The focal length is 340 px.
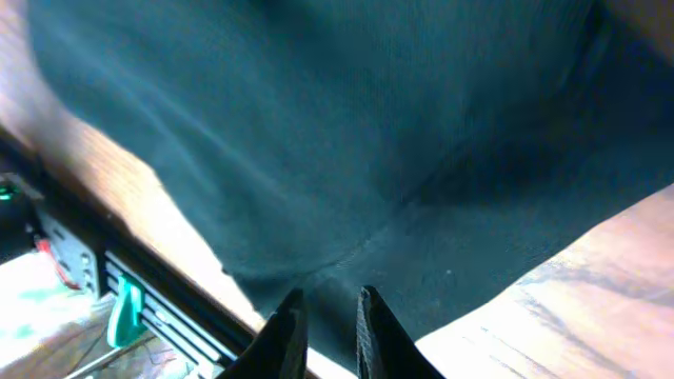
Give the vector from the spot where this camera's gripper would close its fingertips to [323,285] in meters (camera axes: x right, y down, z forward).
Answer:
(-0.005, 0.020, 0.098)

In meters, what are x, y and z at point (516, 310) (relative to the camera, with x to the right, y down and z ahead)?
(0.078, 0.052, 0.146)

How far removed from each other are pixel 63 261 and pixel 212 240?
167 mm

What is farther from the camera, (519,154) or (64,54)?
(64,54)

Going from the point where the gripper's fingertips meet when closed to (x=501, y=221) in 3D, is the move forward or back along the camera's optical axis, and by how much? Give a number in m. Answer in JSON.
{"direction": "forward", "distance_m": 0.038}

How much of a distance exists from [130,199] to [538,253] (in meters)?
0.27

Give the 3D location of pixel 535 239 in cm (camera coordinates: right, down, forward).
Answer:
(7.7, 2.0, 13.0)

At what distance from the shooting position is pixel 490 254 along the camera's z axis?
14.1cm

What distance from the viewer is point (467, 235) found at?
0.14 m

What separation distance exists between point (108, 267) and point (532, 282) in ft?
0.99

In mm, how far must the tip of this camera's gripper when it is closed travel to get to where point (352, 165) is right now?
74

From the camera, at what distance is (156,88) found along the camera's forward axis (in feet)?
0.64

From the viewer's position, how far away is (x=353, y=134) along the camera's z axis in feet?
0.48

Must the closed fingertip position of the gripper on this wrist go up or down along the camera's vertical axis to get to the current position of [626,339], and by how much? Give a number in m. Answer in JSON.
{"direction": "down", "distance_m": 0.023}

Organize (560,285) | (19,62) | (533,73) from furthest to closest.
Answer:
(19,62) > (560,285) > (533,73)

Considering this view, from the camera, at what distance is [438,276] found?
156mm

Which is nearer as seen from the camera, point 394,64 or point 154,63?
point 394,64

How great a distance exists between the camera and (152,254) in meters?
0.28

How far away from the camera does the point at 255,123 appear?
0.565 feet

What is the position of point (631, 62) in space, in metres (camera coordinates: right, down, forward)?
(0.087, -0.037, 0.099)

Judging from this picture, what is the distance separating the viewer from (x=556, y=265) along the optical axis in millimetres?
131

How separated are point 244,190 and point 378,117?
9.3 centimetres

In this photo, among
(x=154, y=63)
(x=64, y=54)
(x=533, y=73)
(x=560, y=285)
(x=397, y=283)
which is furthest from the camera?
(x=64, y=54)

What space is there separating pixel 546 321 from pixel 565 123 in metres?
0.08

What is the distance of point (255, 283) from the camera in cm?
22.1

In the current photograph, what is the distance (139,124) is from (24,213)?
161 mm

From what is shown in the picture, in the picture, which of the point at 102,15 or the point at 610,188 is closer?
the point at 610,188
